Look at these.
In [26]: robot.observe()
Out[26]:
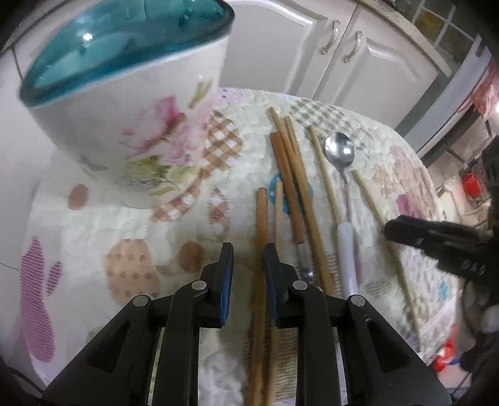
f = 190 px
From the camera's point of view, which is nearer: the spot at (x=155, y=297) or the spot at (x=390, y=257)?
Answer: spot at (x=155, y=297)
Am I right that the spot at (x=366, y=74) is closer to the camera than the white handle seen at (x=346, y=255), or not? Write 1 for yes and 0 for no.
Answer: 0
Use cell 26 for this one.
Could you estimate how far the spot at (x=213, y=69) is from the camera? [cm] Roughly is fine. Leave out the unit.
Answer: 7
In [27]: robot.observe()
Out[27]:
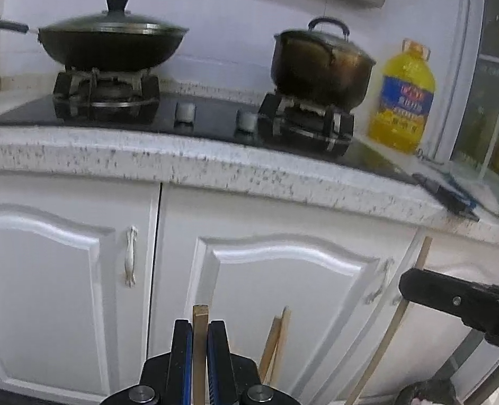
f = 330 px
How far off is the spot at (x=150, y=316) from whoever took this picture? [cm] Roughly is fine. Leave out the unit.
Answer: 53
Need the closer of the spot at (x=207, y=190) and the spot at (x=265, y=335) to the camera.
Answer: spot at (x=207, y=190)
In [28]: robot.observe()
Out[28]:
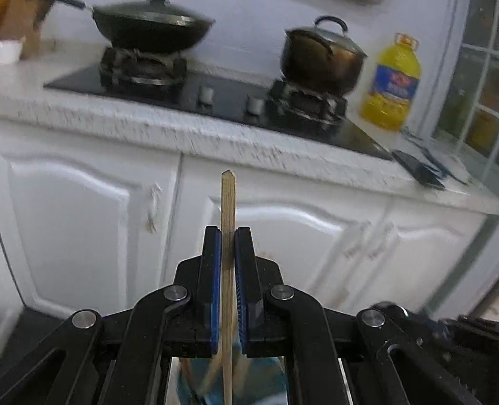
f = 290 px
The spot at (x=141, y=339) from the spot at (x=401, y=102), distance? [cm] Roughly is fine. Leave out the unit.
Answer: 105
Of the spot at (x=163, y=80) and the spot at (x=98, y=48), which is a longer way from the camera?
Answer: spot at (x=98, y=48)
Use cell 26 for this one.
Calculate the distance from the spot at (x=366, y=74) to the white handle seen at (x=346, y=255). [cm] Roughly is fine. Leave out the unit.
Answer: 55
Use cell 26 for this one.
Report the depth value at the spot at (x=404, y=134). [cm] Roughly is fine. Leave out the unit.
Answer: 57
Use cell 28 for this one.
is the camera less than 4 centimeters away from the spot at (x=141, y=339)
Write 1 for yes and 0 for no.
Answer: 0
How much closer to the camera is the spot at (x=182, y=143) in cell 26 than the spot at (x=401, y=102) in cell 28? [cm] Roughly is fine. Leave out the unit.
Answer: 79
